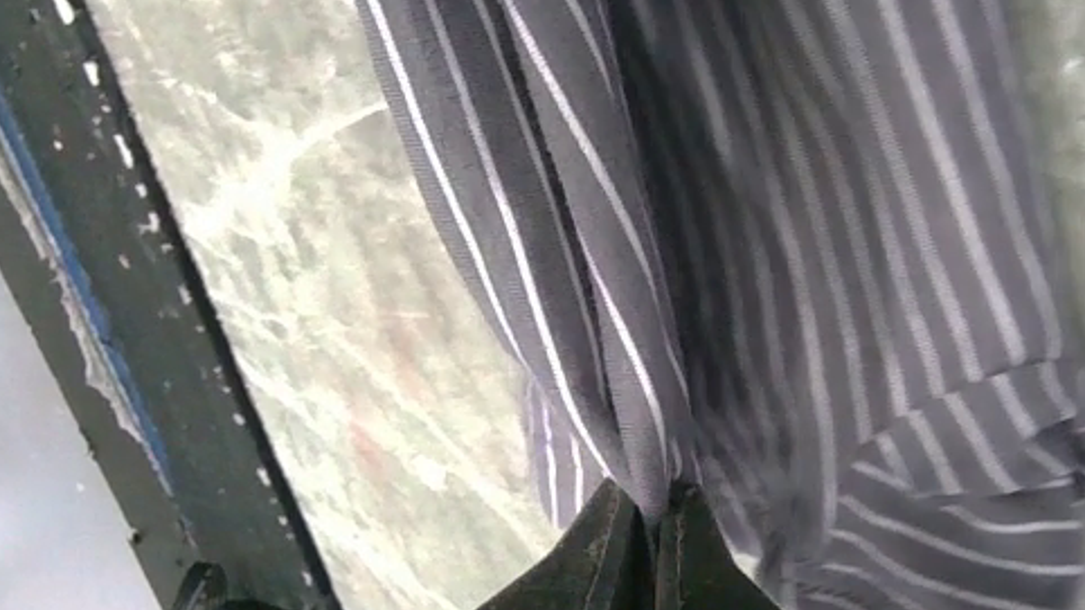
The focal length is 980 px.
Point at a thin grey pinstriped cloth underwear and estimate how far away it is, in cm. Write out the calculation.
Pixel: (701, 61)
Endpoints: (478, 300), (1036, 176)
Size in the image = sqrt((1036 - 478)^2 + (300 - 176)^2) = 572 px
Real size: about 8.0 cm
Depth = focal length * real size / size in the image = 980 * 8.0 / 572 = 13.7 cm
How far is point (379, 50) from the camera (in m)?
0.13
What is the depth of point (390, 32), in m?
0.13
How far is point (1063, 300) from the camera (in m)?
0.14
